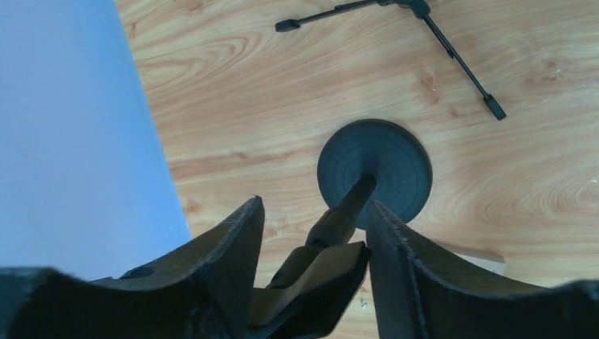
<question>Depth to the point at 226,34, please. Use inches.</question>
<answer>14.2 in, roughly.</answer>
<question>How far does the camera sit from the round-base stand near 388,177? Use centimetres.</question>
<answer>Estimated at 31.8 cm.</answer>
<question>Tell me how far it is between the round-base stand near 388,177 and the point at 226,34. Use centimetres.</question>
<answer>That's roughly 22.1 cm.</answer>
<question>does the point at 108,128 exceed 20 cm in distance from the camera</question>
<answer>yes</answer>
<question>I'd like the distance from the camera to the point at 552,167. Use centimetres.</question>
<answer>27.3 cm or so.</answer>
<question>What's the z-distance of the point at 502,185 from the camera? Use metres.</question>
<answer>Close to 0.293 m.</answer>
